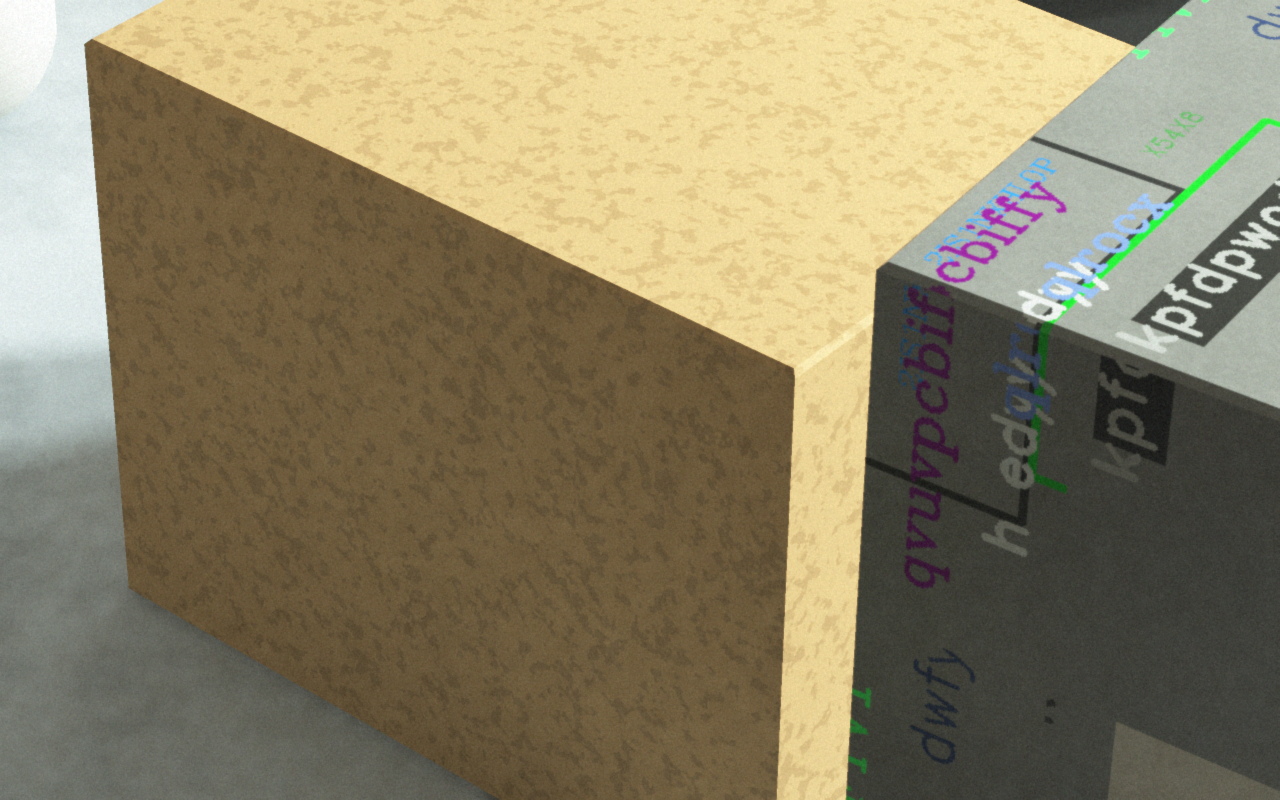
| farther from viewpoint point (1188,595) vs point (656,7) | point (656,7) |
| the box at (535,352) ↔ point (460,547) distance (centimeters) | 4.2 |
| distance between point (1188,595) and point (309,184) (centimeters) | 19.3 |
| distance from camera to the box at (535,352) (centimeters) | 50.7 |
